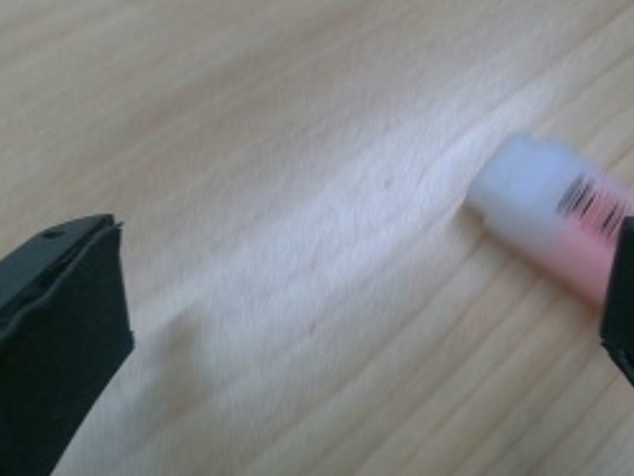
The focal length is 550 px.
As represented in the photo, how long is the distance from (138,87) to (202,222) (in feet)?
0.14

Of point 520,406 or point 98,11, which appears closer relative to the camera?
point 520,406

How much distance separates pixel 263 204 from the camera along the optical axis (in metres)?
0.13

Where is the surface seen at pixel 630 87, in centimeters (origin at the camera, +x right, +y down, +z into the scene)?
(8.4, -4.0, 14.6)

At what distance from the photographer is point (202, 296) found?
0.12m

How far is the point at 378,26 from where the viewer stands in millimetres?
151

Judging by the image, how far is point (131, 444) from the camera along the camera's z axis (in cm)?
11.3

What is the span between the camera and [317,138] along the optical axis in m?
0.14

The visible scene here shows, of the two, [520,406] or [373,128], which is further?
[373,128]

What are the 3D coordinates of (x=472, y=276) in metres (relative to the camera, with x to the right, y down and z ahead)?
(0.036, 0.009, 0.126)

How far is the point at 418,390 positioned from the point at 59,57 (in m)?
0.12

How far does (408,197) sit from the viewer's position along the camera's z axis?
0.13 metres

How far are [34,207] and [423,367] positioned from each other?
97 millimetres

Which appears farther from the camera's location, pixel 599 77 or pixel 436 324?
pixel 599 77

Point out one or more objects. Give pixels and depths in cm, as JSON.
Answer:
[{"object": "highlighter", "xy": [556, 204], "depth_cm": 11.7}]

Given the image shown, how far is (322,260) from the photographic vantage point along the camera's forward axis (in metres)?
0.13

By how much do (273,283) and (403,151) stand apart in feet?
0.15

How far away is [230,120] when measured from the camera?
0.459ft
